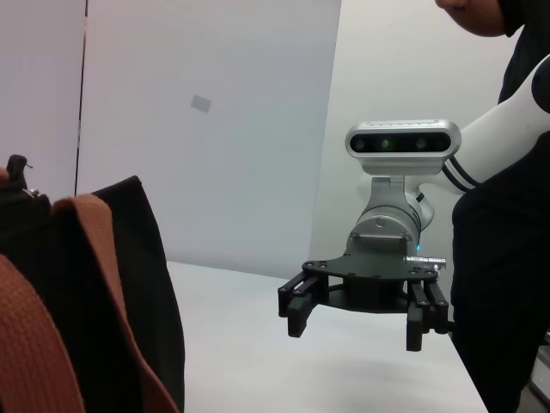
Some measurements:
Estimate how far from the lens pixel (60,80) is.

82.8 centimeters

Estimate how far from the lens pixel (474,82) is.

170.9 centimeters

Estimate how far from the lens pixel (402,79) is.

172.6 centimeters

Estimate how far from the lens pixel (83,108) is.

88.9 centimeters

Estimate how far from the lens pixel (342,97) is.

174.9 centimeters

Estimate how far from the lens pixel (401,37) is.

170.3 centimeters

